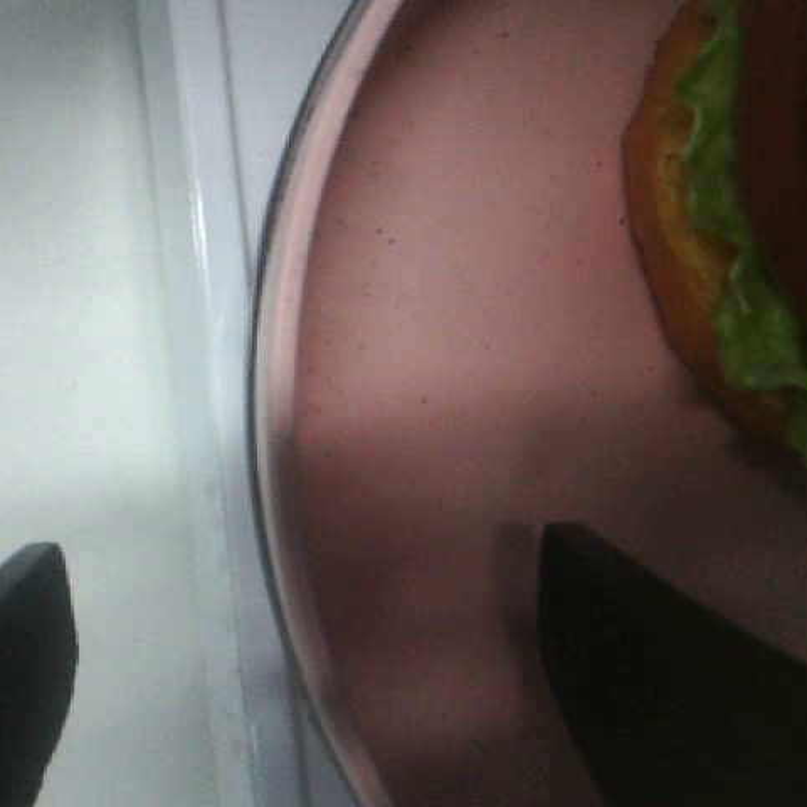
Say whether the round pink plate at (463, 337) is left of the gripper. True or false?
false

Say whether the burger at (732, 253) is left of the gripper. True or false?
false

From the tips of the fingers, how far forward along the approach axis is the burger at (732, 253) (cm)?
2.1 centimetres

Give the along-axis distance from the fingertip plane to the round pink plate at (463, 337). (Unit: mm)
34 millimetres

